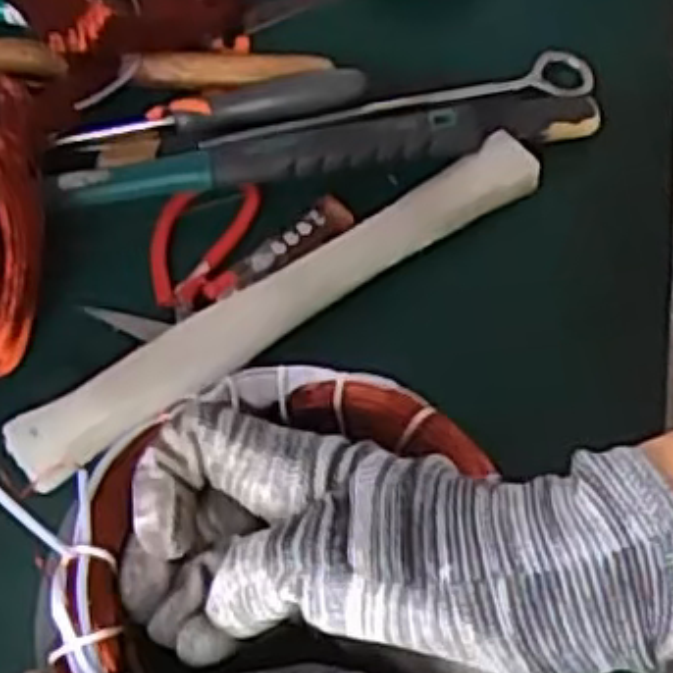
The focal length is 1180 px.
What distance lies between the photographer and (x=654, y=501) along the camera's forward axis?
28.2 cm

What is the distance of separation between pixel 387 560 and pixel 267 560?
0.03 m

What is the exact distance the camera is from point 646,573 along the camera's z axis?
0.28 metres

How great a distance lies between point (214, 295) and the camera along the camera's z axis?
0.58 meters

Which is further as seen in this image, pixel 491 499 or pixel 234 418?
pixel 234 418

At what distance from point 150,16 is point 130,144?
68mm

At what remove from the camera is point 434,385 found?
593 millimetres

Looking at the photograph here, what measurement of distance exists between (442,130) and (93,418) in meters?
0.23

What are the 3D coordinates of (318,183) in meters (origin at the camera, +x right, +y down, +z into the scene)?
(-0.009, -0.078, 0.599)

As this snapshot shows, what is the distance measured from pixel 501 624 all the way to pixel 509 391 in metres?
0.32

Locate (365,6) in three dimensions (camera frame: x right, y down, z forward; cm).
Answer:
(1.8, -20.2, 72.0)

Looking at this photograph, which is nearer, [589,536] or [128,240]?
[589,536]

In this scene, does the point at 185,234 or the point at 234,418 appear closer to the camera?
the point at 234,418

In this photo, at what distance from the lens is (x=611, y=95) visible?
0.66 meters

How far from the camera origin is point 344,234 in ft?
1.91

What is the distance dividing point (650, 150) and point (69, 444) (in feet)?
1.16

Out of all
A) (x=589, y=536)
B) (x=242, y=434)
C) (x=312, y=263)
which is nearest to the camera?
(x=589, y=536)

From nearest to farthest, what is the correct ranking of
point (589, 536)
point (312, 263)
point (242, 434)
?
point (589, 536) < point (242, 434) < point (312, 263)

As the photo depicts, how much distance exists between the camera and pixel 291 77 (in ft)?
2.07

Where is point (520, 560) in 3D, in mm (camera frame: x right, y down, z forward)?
(44, 53, 284)

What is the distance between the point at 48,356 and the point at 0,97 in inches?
5.21

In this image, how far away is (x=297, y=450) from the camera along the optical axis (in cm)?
32.5

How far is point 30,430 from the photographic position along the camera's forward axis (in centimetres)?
51.6
